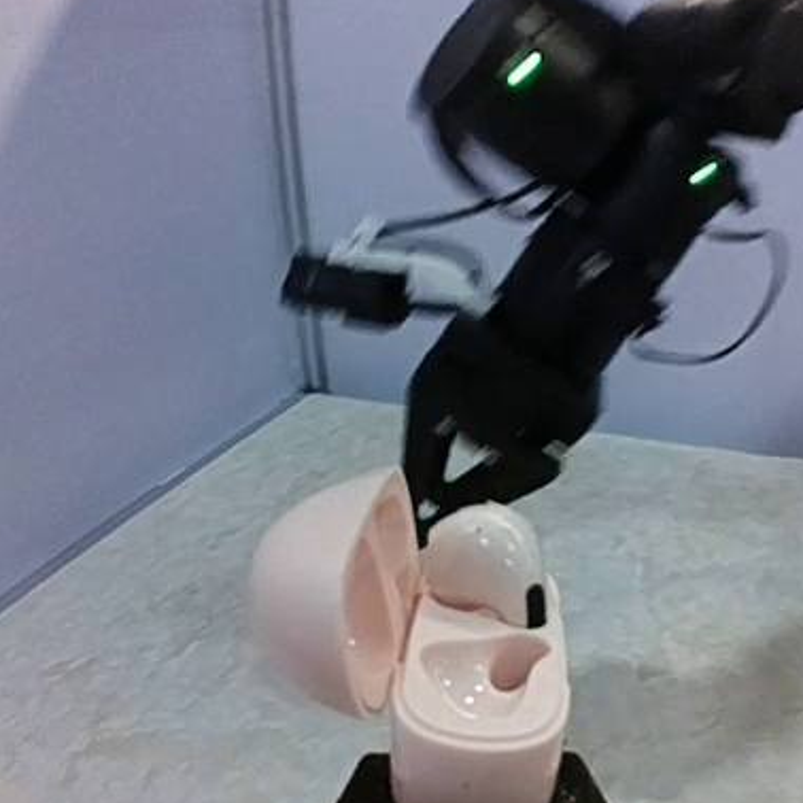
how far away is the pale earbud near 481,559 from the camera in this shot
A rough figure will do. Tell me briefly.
I'd estimate 95 mm.
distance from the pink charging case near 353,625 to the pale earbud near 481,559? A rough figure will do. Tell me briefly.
Approximately 23 mm.
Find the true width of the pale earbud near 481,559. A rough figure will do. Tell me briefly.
I'd say 16 mm.
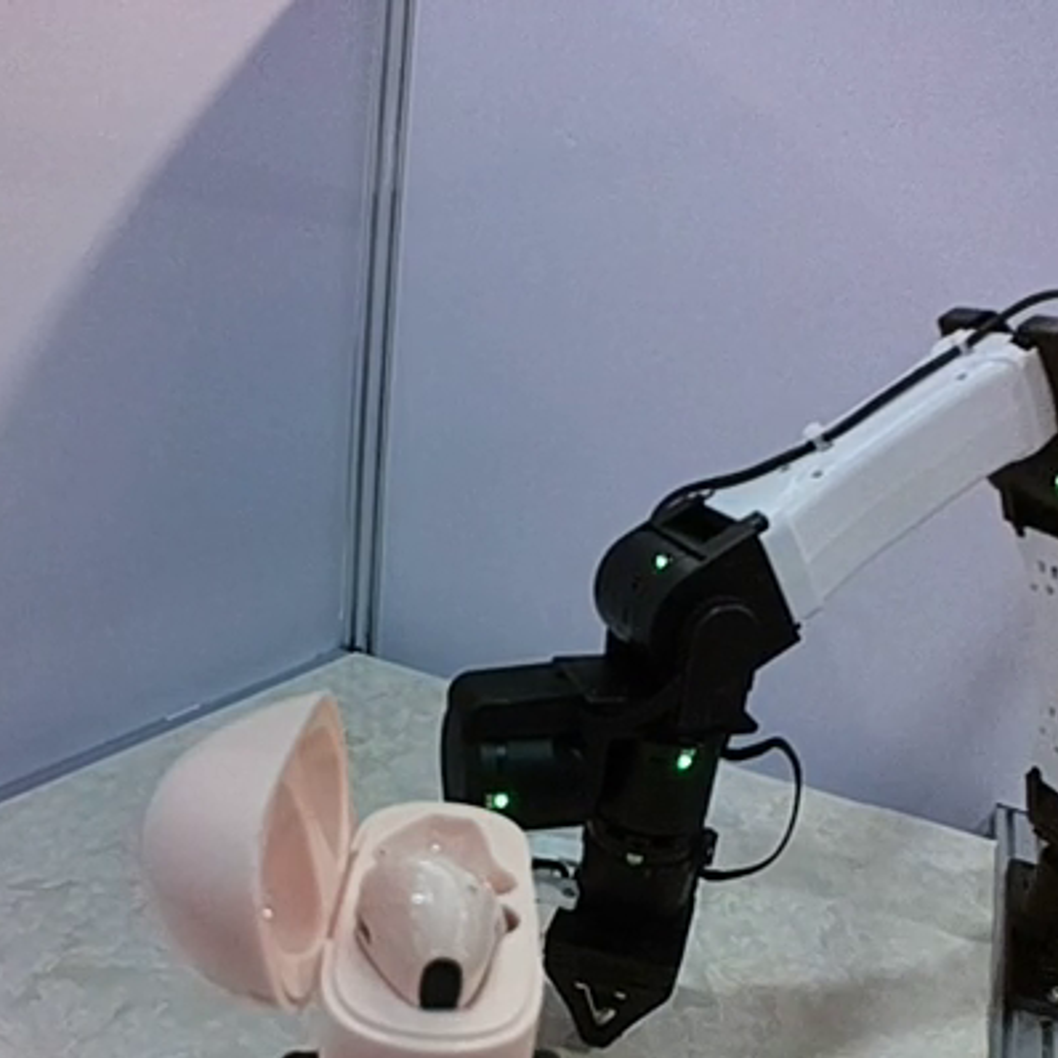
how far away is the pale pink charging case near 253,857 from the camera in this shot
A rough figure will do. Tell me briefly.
I'd estimate 74 mm.
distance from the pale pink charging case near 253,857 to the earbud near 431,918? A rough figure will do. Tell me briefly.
Approximately 17 mm.
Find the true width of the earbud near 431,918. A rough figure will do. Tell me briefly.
I'd say 13 mm.
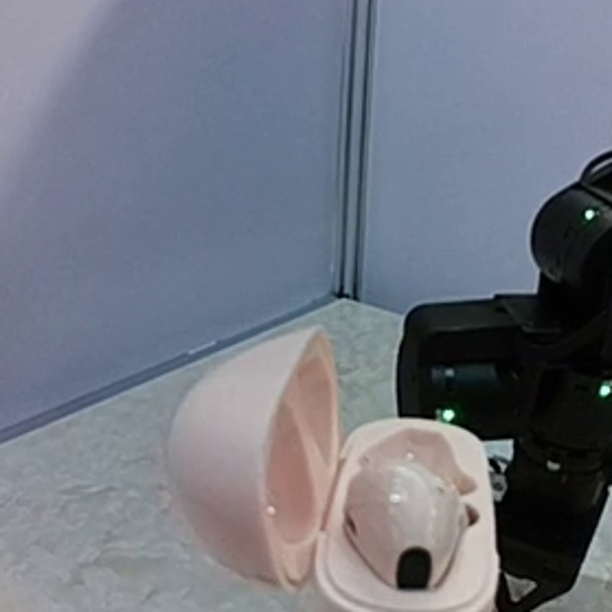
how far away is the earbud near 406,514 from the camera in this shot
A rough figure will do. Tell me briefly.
I'd estimate 77 mm.
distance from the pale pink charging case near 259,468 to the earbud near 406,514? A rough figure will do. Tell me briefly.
Approximately 17 mm.
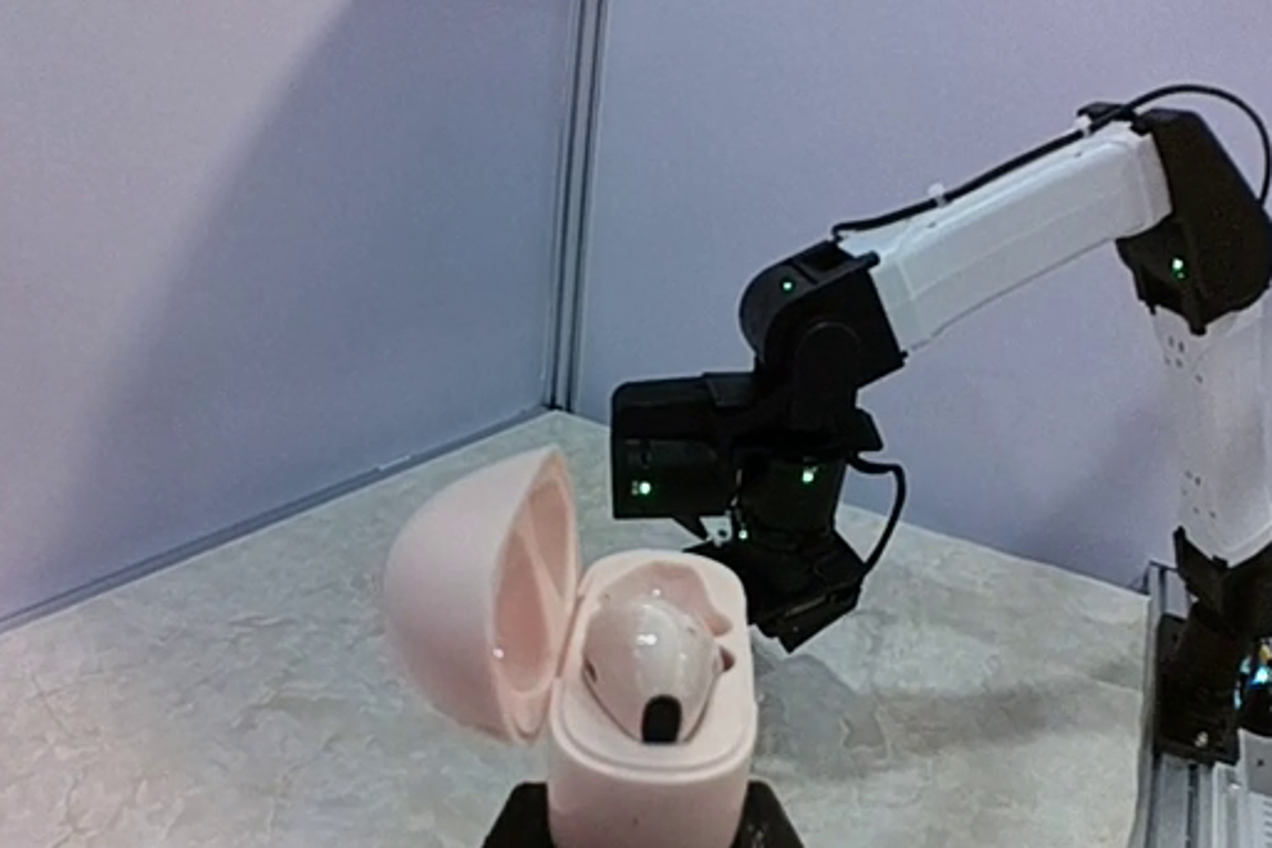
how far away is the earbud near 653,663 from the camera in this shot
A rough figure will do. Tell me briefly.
I'd estimate 76 mm.
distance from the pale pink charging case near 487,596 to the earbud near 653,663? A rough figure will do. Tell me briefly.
Approximately 17 mm.
